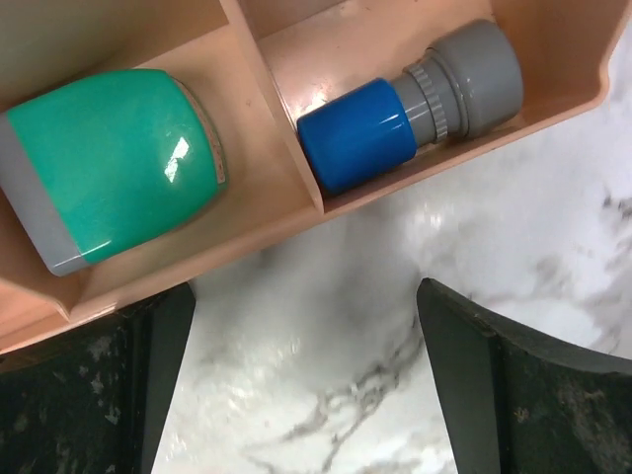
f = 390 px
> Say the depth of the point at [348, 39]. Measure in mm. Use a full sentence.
In camera coordinates, the point at [348, 39] has a depth of 130 millimetres.
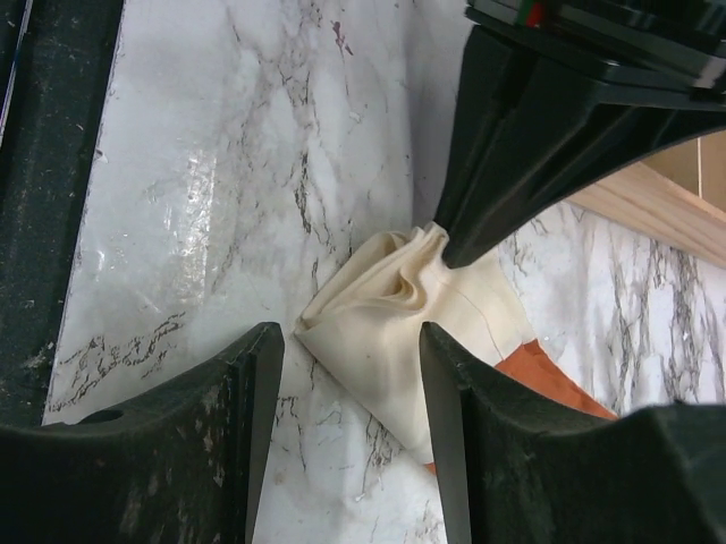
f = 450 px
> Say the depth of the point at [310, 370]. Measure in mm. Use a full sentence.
In camera coordinates, the point at [310, 370] has a depth of 162 millimetres.
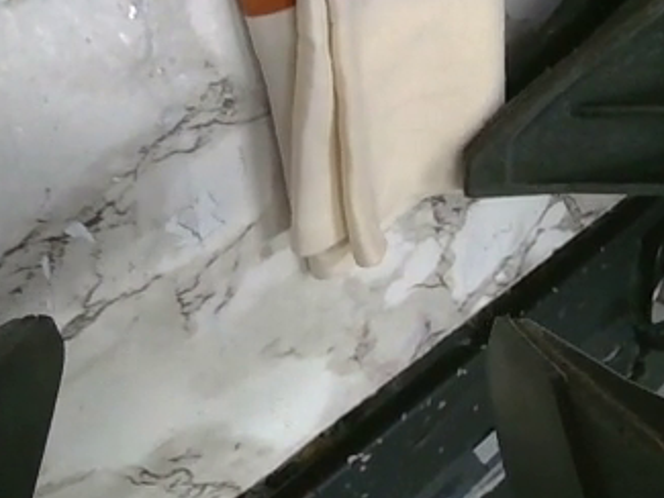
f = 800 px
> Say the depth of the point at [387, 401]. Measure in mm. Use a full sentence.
In camera coordinates, the point at [387, 401] has a depth of 276 millimetres.
